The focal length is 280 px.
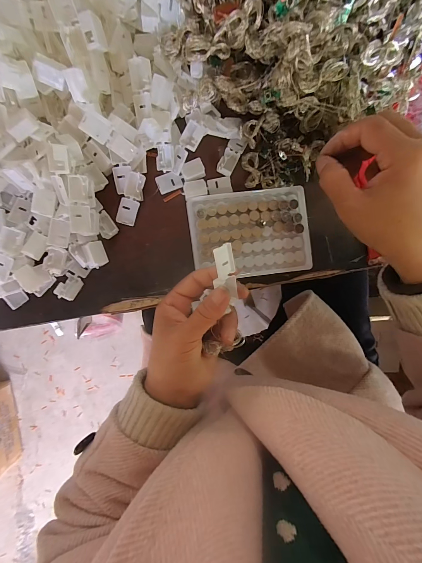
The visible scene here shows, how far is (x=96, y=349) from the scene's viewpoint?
3.325 ft

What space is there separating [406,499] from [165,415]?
0.180 meters

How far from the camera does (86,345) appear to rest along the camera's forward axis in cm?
100.6

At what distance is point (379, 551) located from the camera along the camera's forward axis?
0.136m

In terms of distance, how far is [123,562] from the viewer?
0.553 ft

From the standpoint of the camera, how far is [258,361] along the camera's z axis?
1.262 feet

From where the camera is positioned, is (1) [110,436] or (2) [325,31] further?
(1) [110,436]

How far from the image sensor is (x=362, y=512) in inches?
5.79

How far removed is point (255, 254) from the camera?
310 mm

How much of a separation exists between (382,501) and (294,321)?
0.900 ft

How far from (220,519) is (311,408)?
0.313 ft

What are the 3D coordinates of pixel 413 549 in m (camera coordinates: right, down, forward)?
(0.096, 0.127, 0.131)

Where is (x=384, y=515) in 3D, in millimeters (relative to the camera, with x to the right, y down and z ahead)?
(90, 121, 144)

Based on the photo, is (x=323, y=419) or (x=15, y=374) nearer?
(x=323, y=419)

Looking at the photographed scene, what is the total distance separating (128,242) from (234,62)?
208 mm

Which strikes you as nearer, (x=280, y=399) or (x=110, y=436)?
(x=280, y=399)

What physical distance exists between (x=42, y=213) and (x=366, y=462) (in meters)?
0.329

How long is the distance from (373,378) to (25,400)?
1109mm

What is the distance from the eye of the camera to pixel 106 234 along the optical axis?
0.299 m

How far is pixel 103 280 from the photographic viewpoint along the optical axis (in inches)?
12.11

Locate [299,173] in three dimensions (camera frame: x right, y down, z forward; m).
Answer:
(0.100, -0.122, 0.313)

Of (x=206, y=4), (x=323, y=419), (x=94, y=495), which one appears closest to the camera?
(x=323, y=419)

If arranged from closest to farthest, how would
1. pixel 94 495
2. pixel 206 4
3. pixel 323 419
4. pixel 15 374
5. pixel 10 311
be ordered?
pixel 323 419
pixel 206 4
pixel 94 495
pixel 10 311
pixel 15 374
